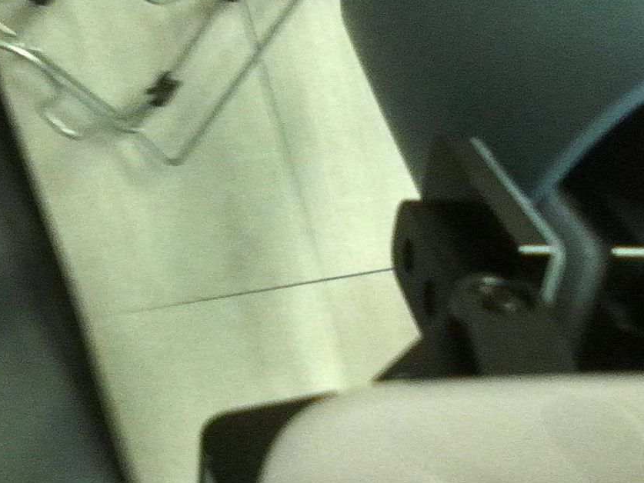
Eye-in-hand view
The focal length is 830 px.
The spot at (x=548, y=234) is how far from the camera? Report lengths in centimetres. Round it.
13 centimetres

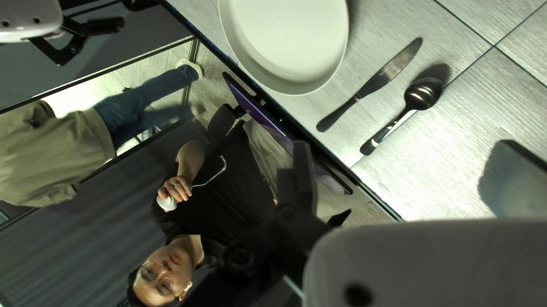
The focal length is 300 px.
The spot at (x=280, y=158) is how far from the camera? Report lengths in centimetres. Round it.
111 centimetres

